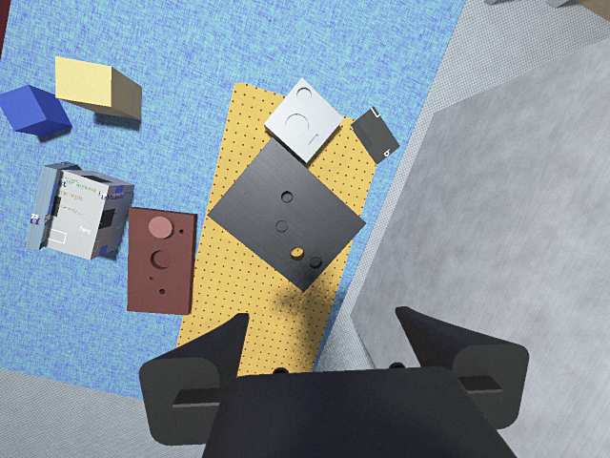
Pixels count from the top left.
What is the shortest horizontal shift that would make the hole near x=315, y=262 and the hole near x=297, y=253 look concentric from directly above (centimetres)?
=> Roughly 3.7 cm.
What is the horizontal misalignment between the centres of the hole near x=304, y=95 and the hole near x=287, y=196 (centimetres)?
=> Roughly 16.1 cm.
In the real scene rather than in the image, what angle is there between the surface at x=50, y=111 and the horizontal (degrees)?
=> Roughly 90°.
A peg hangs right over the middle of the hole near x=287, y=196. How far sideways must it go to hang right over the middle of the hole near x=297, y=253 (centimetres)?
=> Roughly 10.2 cm.
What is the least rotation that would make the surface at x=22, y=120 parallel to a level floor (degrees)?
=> Roughly 0°.
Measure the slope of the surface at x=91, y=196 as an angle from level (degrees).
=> Roughly 0°.
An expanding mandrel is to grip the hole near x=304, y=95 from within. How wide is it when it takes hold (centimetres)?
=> Roughly 2.4 cm.
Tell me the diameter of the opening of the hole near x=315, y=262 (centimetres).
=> Roughly 2.3 cm.
